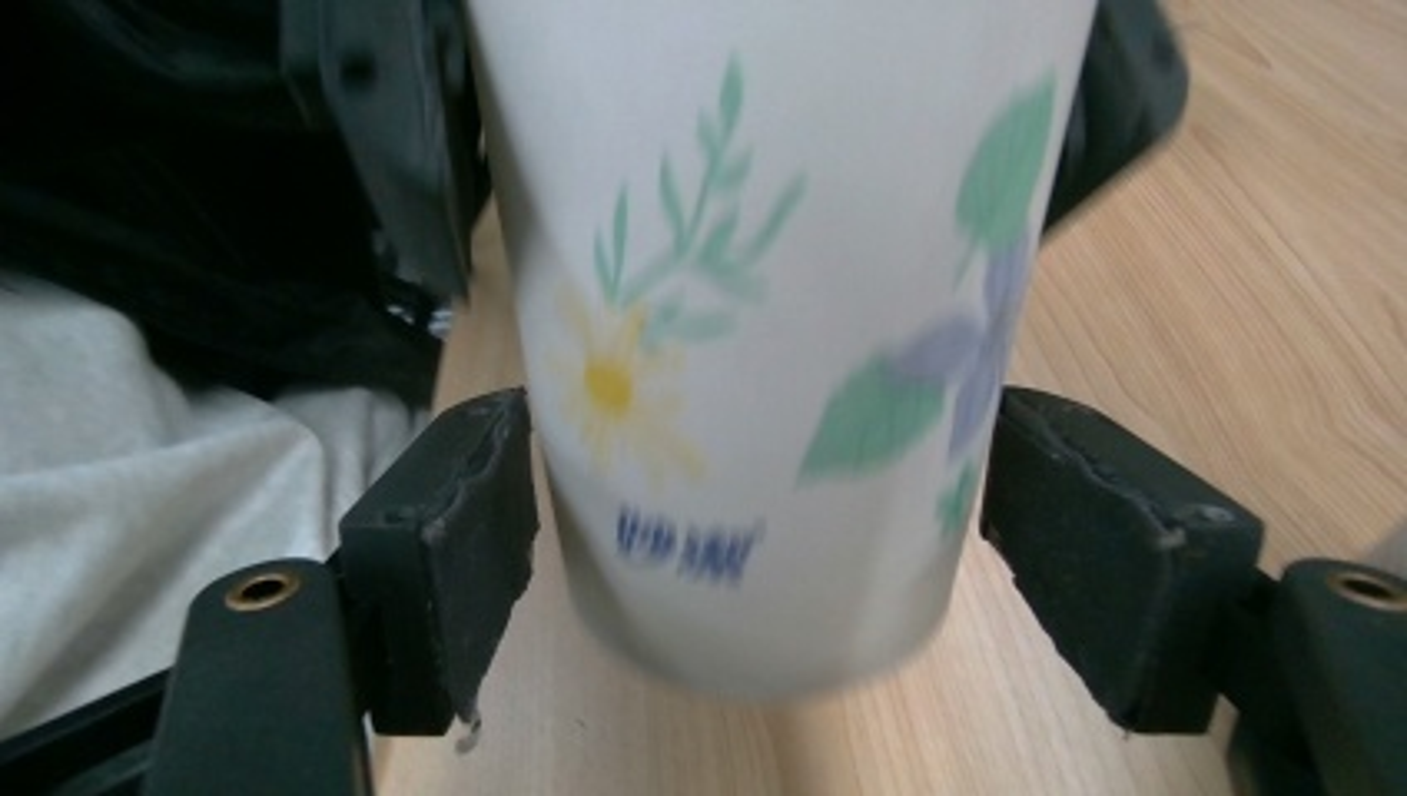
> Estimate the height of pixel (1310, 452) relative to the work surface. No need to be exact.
0.00 metres.
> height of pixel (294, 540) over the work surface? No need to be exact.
0.03 metres.
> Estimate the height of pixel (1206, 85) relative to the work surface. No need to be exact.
0.00 metres.
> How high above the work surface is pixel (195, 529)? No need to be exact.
0.05 metres.
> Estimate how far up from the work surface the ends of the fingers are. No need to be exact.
0.12 metres.
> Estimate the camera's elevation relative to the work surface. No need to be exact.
0.21 metres.
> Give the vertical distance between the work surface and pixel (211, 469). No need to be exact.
0.05 metres.
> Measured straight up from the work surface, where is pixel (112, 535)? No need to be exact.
0.06 metres.
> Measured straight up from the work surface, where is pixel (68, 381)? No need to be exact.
0.08 metres.
